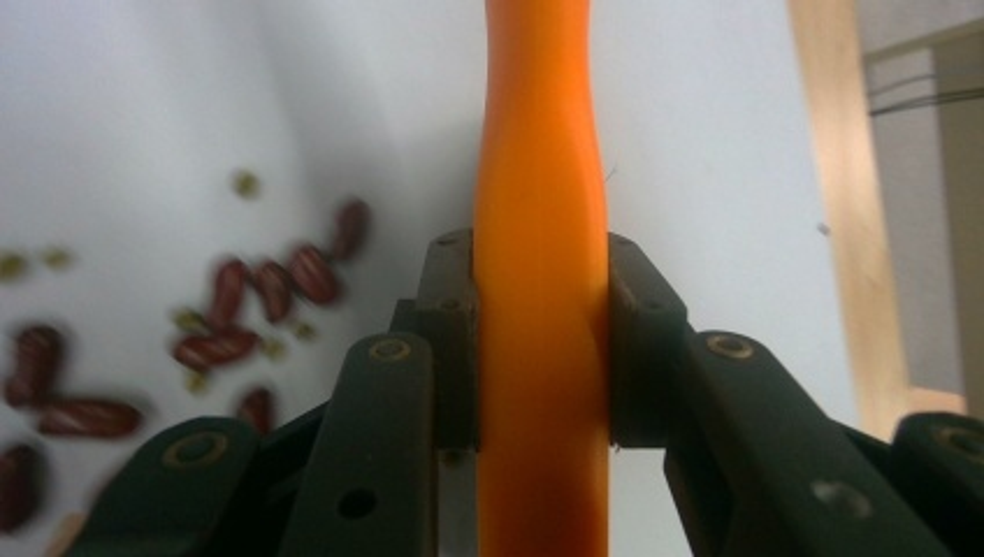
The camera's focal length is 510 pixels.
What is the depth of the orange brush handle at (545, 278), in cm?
7.5
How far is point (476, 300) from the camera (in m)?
0.07
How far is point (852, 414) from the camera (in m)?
0.26
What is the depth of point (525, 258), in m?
0.07
